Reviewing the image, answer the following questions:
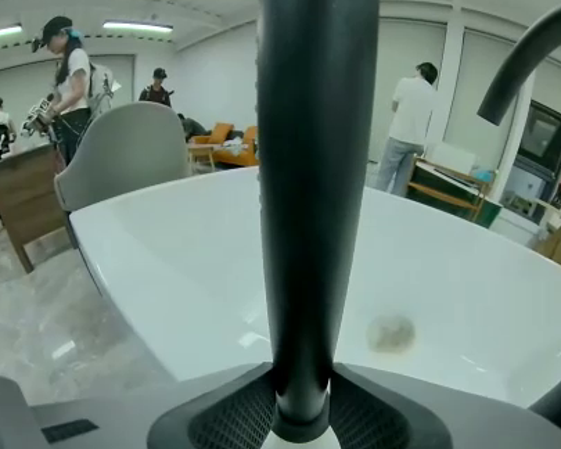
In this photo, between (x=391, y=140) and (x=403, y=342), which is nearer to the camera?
(x=403, y=342)

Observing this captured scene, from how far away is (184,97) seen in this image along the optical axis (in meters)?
4.443

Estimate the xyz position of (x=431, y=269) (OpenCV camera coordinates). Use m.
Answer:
(0.479, 0.131, 0.553)

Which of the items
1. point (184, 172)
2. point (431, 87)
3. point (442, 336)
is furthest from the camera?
point (431, 87)

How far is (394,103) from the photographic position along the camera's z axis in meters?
1.572

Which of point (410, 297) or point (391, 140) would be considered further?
point (391, 140)

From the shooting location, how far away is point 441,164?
1434mm

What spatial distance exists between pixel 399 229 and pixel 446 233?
0.151m

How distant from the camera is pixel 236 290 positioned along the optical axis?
0.701 metres

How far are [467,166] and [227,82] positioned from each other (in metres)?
4.087

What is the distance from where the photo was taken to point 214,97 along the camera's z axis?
397.7cm

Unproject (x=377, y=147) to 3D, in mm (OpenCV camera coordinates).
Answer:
(1330, -1125, 2739)

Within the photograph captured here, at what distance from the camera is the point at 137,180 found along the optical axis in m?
0.604

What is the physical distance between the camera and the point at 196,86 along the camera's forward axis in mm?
4165

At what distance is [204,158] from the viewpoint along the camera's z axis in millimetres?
3322

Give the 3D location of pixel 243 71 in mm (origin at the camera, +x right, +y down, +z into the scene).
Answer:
(-721, -2758, 3471)

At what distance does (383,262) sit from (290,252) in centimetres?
68.9

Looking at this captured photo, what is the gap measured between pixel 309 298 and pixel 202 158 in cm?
367.7

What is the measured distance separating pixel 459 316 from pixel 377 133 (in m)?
2.806

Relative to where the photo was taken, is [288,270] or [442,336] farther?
[442,336]

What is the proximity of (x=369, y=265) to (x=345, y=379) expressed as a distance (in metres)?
0.679

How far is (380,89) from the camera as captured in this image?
2.491 metres

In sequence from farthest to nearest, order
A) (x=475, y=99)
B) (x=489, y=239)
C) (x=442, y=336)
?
(x=475, y=99) → (x=442, y=336) → (x=489, y=239)
